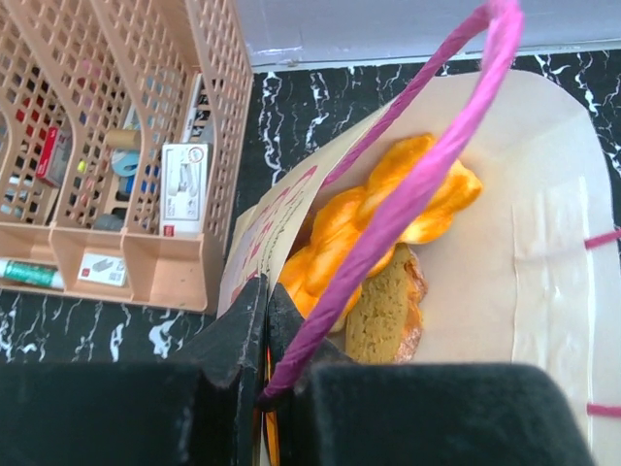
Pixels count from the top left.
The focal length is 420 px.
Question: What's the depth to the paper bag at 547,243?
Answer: About 9.1 inches.

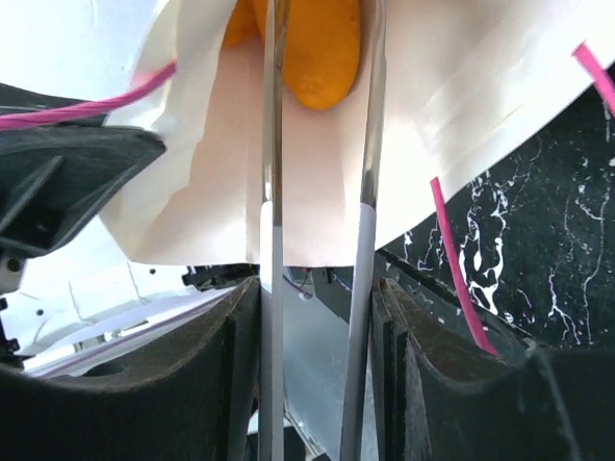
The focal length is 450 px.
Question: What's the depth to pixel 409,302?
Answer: About 4.5 inches.

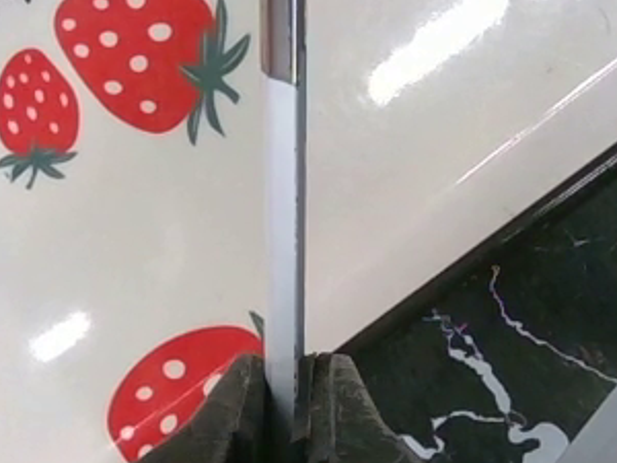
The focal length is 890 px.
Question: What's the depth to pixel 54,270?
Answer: About 11.9 inches.

